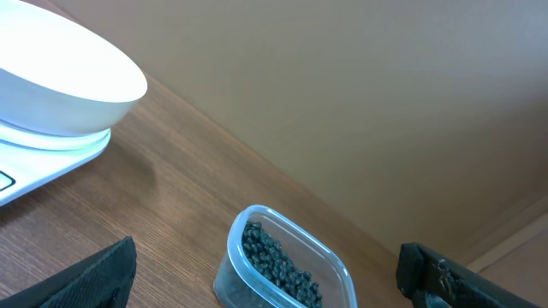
The horizontal and vertical correction to target the scale at (73, 82) is 0.245m to the left and 0.010m up.
The gripper's remaining advance to be level with the scale at (73, 82) is 0.270m.
